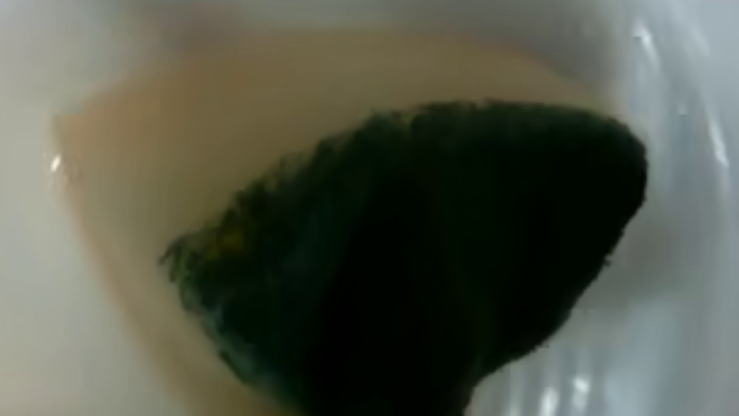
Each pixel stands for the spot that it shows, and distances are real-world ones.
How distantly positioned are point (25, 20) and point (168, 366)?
4.1cm

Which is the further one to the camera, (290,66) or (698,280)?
(698,280)

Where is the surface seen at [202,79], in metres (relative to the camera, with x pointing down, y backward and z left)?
(-0.015, -0.089, 0.019)

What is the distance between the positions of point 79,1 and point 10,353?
38 millimetres

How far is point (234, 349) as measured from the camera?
0.084 m

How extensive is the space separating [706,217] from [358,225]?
7.7 centimetres

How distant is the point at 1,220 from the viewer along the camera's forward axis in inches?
3.22

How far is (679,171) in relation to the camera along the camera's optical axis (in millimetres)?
126

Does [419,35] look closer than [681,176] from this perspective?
Yes

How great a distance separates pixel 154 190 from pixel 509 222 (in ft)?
0.128

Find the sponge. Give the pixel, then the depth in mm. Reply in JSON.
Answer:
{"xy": [419, 239], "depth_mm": 79}

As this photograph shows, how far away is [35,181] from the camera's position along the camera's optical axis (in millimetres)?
83

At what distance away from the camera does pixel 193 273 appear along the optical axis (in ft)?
0.277

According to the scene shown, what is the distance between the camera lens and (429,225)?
0.079 m

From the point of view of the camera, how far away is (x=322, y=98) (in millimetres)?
94

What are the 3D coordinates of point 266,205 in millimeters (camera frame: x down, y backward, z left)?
(0, -82, 11)

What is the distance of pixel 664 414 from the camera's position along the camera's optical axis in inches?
5.15

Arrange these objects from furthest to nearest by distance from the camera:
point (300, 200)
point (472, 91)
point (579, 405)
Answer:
point (579, 405), point (472, 91), point (300, 200)
